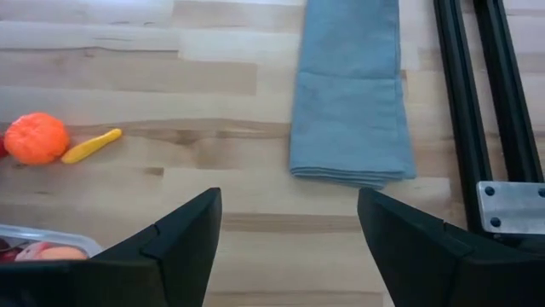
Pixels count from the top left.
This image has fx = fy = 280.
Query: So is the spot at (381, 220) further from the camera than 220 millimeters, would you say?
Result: No.
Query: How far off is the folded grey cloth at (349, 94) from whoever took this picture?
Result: Roughly 319 millimeters.
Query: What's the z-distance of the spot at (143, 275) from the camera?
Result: Close to 50 millimeters.
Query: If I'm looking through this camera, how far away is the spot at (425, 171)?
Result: The camera is 305 millimeters from the spot at (425, 171).
